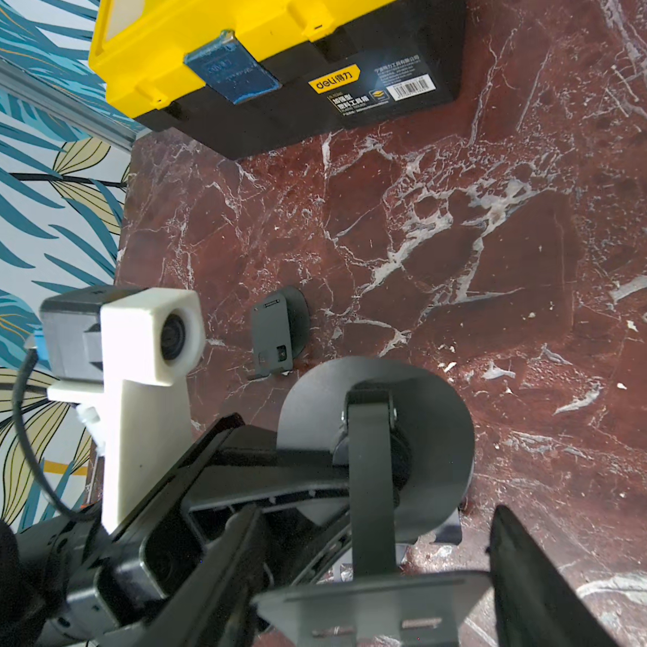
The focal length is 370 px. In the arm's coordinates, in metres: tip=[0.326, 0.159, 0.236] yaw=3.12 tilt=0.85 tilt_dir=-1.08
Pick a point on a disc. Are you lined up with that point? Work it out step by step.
Disc: pixel (431, 424)
Where the gripper would land if it went straight down: (453, 485)
Error right in the picture ≈ -0.003 m
Error up in the picture ≈ 0.023 m
Picture right, in the arm's axes = (cos(yaw), sin(yaw)) = (cos(3.12), sin(3.12)) = (-1.000, 0.022)
Picture up, in the arm's axes = (-sin(yaw), cos(yaw)) = (-0.022, -1.000)
Move = error right × picture right + error up × picture up = -0.003 × (-1.000, 0.022) + 0.023 × (-0.022, -1.000) = (0.002, -0.023) m
New position = tip + move = (0.326, 0.159) + (0.002, -0.023) = (0.328, 0.136) m
Distance to move = √(0.002² + (-0.023)²) = 0.023 m
Lined up (within 0.02 m)? 0.023 ≥ 0.02, so no
